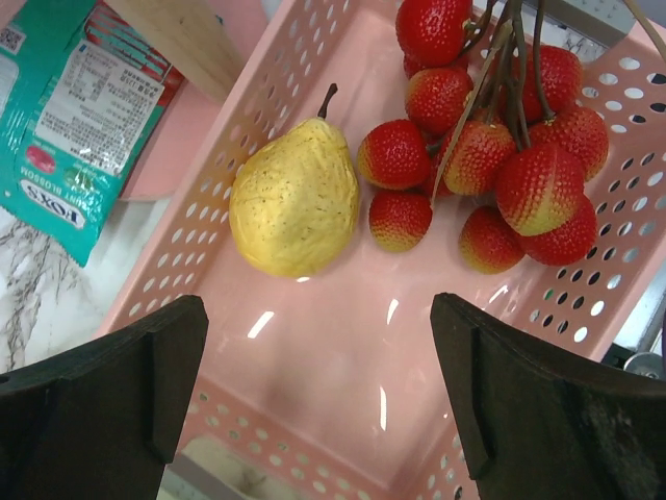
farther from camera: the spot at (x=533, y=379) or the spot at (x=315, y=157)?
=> The spot at (x=315, y=157)
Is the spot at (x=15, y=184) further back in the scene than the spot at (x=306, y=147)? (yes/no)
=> Yes
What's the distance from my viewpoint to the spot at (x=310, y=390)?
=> 272 mm
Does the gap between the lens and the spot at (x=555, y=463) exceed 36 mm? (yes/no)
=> Yes
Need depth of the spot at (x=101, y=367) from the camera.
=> 84 mm
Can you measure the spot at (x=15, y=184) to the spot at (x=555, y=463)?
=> 297 mm
